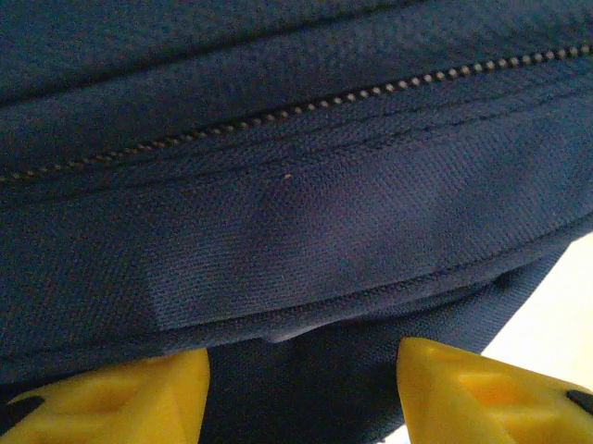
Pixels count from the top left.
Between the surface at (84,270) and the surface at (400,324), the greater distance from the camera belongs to the surface at (400,324).
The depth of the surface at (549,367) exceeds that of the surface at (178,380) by 6.2 inches.
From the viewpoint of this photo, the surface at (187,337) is 2.9 inches away.
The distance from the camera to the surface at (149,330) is 2.9 inches.
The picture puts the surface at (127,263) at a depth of 2.8 inches.
